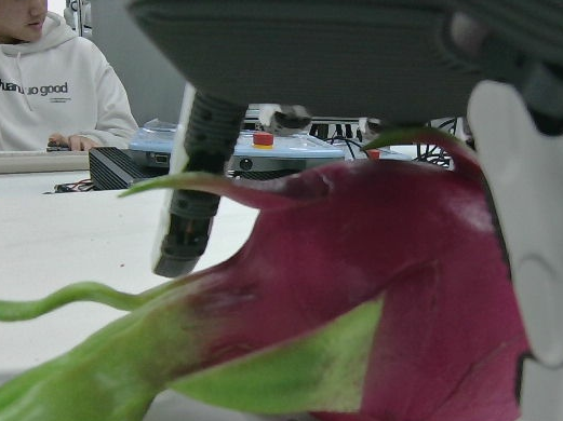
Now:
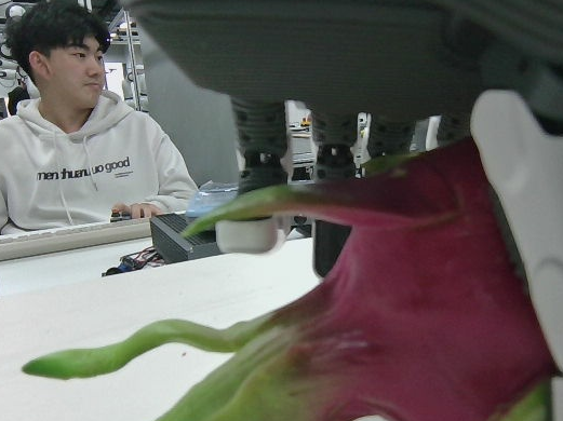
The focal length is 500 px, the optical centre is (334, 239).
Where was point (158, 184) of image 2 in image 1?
[96, 116]
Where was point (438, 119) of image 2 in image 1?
hidden
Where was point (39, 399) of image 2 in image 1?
out of view
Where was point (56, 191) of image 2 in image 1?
out of view
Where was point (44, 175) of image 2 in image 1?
out of view
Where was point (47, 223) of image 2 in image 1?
out of view
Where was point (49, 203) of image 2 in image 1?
out of view
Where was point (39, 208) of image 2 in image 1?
out of view
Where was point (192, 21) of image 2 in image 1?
on the gripper
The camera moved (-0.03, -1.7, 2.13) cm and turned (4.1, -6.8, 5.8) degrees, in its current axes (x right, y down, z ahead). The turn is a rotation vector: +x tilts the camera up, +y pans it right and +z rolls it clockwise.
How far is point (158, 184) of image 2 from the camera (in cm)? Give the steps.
Match in image 1: (96, 116)
Lens distortion: small
Corrected for the turn = (96, 116) rotated by (-4.1, 6.8, -5.8) degrees = (159, 178)
Disparity in y = 178 − 184 = -6 px, too small to triangulate
Depth by eye ≈ 137.7 cm
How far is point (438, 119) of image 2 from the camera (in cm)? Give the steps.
Match in image 1: hidden, so can't triangulate
Depth by eye ≈ 12.3 cm
